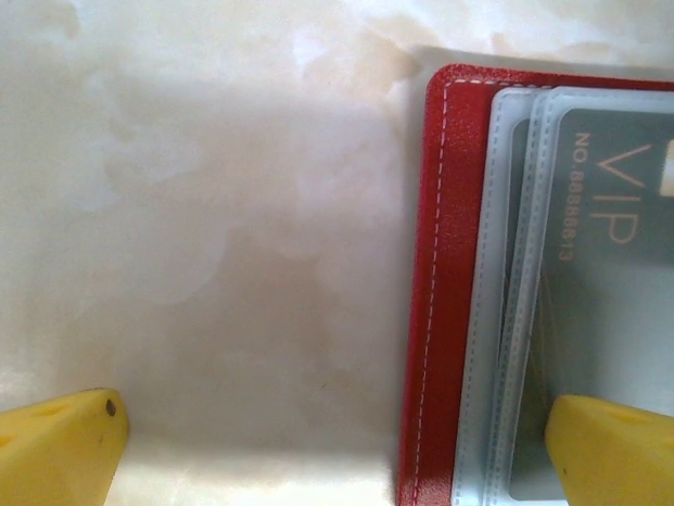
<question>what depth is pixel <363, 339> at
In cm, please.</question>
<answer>9.7</answer>
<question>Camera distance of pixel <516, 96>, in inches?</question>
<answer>3.3</answer>
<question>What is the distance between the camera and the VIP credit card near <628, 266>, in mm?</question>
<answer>89</answer>
